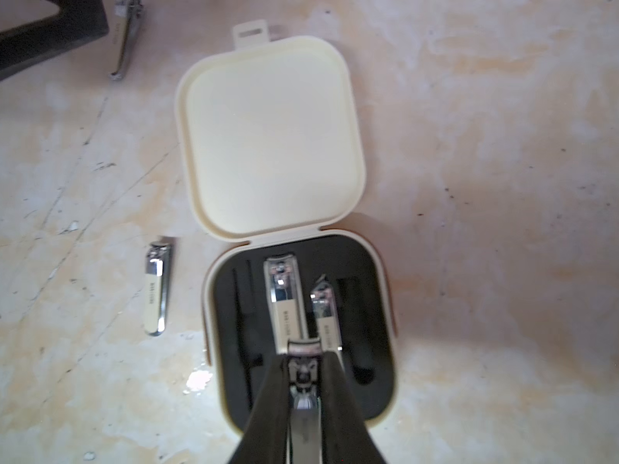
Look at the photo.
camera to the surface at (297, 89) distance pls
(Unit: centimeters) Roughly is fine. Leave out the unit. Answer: 19
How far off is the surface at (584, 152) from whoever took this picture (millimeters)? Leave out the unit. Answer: 177
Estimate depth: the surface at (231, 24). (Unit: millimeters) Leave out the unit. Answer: 194
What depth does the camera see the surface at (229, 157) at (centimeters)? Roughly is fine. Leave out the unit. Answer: 18
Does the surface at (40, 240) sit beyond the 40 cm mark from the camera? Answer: No
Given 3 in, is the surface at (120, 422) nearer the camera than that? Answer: No
